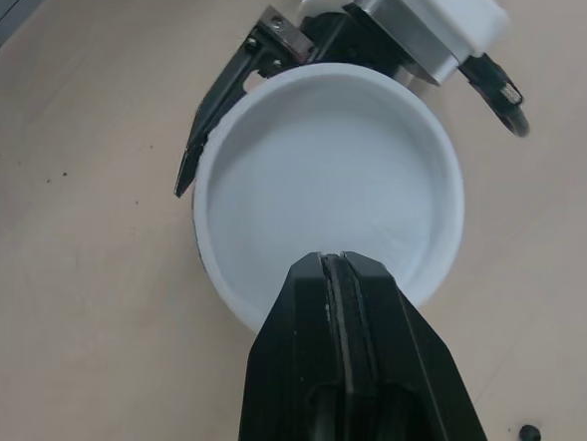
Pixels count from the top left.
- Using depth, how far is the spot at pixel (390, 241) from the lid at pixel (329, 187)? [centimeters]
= 2.5
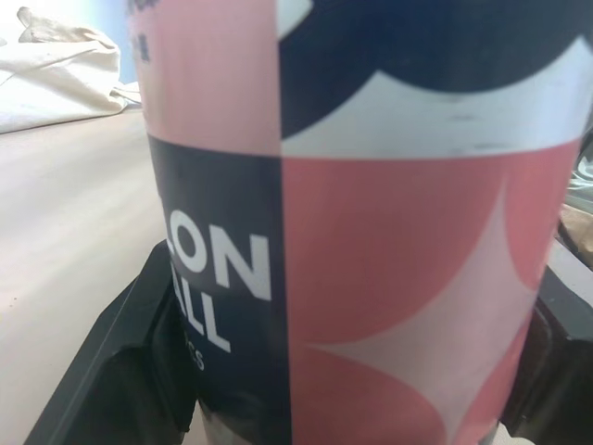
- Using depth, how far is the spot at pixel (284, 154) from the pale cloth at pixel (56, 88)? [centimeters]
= 56.0
